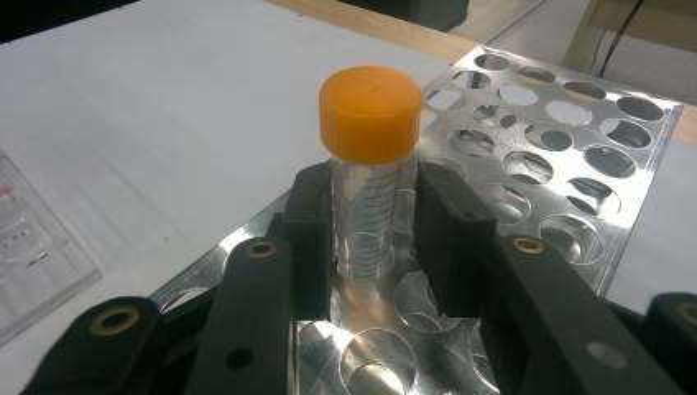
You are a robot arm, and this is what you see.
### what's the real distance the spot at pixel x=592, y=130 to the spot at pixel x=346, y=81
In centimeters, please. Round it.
13 centimeters

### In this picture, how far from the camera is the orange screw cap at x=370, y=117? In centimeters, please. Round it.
The orange screw cap at x=370, y=117 sits about 7 centimeters away.

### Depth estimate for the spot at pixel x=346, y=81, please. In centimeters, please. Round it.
About 7 centimeters.

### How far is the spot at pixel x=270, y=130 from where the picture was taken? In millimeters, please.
It's about 276 millimeters away.

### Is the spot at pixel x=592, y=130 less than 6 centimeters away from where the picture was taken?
No

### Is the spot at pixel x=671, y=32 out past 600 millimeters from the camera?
Yes

